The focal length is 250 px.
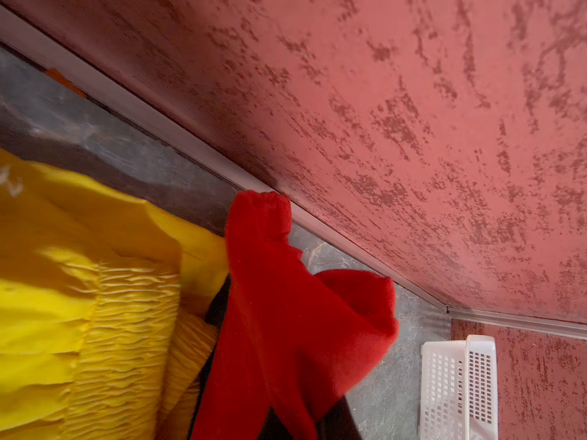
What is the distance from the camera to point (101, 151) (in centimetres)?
19.4

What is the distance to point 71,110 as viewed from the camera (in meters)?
0.185

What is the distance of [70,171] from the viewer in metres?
0.181

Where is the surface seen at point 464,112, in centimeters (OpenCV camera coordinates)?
(10.8, -6.4, 15.0)

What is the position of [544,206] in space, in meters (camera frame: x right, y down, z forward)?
(0.223, -0.011, 0.206)

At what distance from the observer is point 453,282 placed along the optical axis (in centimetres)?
51.2

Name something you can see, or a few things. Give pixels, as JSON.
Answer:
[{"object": "red shorts", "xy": [290, 323]}]

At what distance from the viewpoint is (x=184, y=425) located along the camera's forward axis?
0.190m

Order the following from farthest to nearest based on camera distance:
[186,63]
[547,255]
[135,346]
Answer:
[547,255] → [186,63] → [135,346]

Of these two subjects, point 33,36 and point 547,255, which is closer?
point 33,36

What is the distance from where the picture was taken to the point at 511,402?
0.651 meters

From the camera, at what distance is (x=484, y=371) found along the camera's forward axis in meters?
0.691

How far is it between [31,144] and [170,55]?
0.104 meters

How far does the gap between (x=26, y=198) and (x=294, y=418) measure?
176 millimetres

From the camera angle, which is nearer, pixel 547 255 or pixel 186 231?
pixel 186 231

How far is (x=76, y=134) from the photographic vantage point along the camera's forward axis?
18.6 centimetres

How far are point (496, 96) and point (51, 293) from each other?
0.254m

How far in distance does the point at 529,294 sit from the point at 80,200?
0.665 metres
